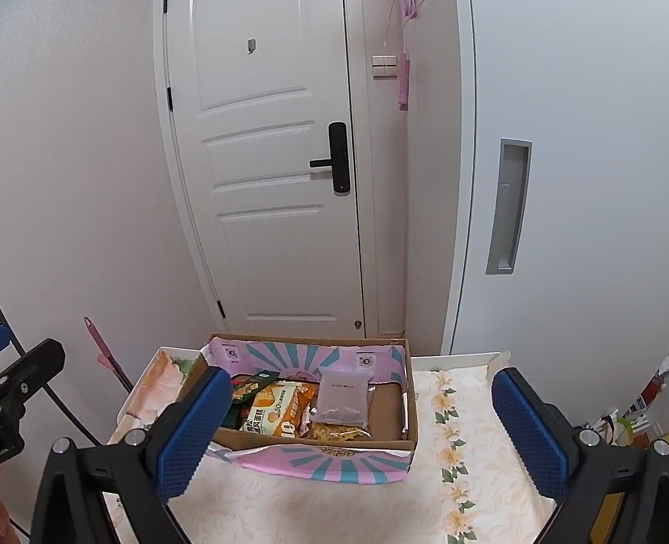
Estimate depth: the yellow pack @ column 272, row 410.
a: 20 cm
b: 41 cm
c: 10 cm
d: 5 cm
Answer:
b: 41 cm
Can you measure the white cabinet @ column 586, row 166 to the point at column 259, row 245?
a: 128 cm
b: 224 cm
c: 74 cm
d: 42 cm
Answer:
a: 128 cm
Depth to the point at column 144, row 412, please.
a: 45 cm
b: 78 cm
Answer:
a: 45 cm
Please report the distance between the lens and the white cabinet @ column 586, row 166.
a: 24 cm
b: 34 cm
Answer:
b: 34 cm
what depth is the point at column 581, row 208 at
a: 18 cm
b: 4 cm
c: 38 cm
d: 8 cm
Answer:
c: 38 cm
